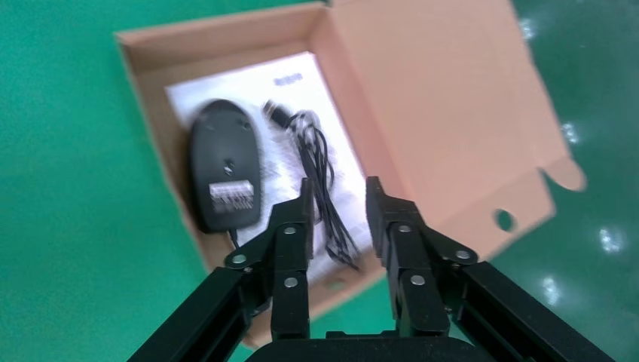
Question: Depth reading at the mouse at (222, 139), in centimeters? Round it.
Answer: About 28 cm.

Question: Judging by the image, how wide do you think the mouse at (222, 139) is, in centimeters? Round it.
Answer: About 6 cm.

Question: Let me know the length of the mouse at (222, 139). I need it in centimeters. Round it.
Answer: About 11 cm.

